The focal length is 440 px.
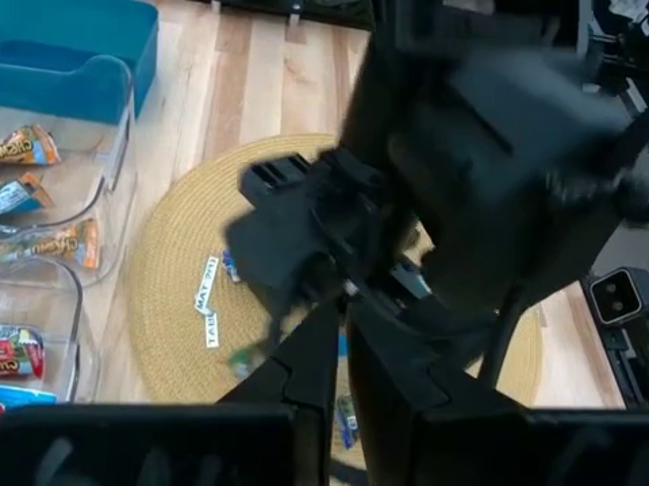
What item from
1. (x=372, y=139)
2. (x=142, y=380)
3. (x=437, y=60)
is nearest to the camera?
(x=437, y=60)

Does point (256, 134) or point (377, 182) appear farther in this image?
point (256, 134)

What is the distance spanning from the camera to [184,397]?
0.320 m

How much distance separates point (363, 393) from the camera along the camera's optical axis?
0.283 ft

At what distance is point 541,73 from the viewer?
0.436ft

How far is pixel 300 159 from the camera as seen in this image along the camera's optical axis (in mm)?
304

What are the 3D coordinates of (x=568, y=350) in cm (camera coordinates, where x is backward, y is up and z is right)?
(-41.7, -10.1, 22.8)

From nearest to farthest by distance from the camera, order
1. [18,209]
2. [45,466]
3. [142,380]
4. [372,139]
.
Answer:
[45,466], [372,139], [142,380], [18,209]

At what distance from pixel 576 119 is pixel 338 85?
0.466 metres

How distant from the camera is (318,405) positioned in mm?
59

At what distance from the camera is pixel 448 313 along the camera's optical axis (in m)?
0.213

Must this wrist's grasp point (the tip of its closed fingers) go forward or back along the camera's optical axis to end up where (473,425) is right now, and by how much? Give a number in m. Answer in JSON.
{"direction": "back", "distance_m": 0.064}

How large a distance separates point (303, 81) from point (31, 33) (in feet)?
1.025

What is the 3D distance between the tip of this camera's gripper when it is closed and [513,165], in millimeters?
69

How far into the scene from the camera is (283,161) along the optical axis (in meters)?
0.300

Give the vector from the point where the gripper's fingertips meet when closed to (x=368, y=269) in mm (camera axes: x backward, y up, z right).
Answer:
(-113, 7, 17)

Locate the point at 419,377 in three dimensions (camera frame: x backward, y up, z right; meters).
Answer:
(-0.067, -0.021, 0.015)

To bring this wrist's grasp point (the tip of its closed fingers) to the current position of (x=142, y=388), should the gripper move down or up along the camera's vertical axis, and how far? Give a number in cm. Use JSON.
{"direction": "down", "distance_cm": 8.8}

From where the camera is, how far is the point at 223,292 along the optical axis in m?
0.371

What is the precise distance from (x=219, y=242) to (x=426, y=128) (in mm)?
279

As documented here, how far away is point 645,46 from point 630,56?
23 millimetres

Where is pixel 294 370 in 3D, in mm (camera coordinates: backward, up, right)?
(-68, -20, -5)

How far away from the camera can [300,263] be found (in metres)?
0.195

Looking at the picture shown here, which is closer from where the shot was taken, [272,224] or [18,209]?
[272,224]

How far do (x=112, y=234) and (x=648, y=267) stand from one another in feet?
6.523

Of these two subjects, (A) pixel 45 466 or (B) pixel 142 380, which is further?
(B) pixel 142 380

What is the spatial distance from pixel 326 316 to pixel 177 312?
0.945 ft
